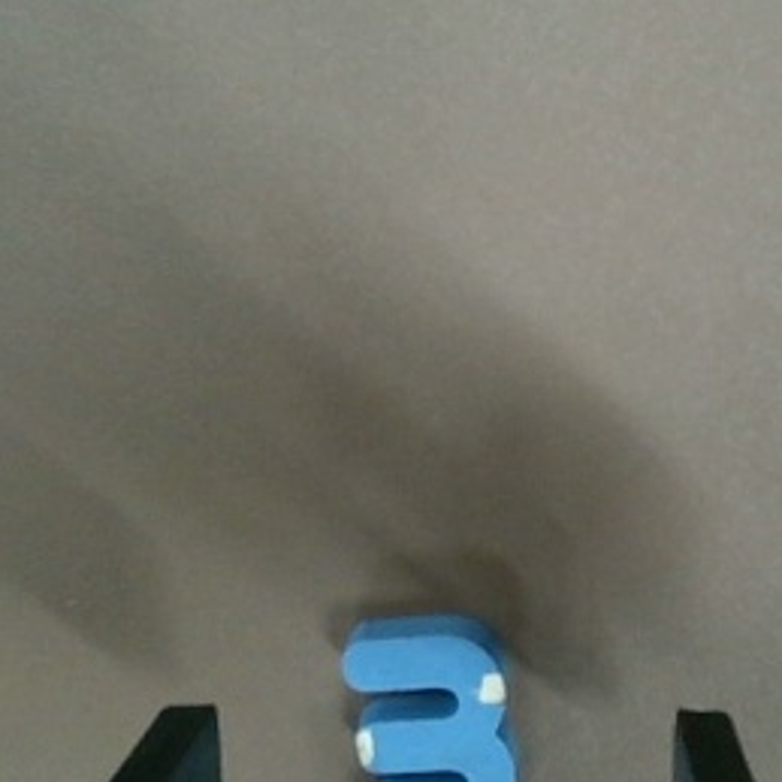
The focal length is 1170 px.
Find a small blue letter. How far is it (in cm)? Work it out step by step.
Position in the image: (430, 741)
Edge pixels: (355, 746), (510, 725)
Size in pixels = √((510 - 355)² + (746 - 725)²) = 156 px
Real size ≈ 2.4 cm
Distance = focal length × real size / size in pixels = 1170 × 2.4 / 156 = 18.0 cm
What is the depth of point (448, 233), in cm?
16.8
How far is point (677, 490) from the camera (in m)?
0.173
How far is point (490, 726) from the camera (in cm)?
17.3
